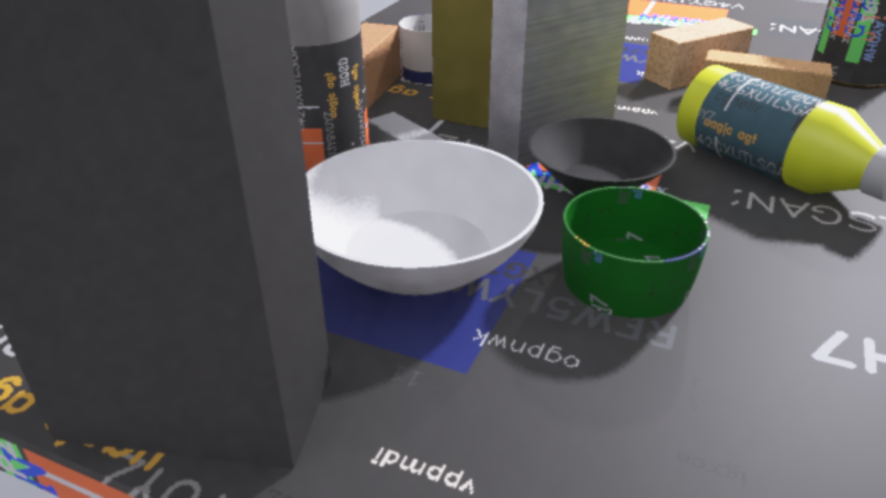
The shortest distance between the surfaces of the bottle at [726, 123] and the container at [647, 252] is 10.3 centimetres.
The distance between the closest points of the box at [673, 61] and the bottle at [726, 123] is 7.8 centimetres.
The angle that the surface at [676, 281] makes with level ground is 86 deg.
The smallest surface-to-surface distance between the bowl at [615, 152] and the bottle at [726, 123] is 3.7 centimetres.
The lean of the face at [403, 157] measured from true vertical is 26 deg.
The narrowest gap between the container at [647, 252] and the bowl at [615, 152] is 1.6 centimetres.
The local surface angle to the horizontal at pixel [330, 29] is 90 deg.
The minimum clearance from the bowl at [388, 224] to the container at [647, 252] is 1.1 centimetres.
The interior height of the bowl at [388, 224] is 3.4 centimetres.
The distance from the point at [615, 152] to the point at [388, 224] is 16.0 centimetres.
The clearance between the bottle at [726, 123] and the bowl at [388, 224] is 14.8 centimetres.
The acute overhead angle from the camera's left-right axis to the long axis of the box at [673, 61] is 29 deg.
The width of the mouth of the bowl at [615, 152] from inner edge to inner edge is 8.4 centimetres.
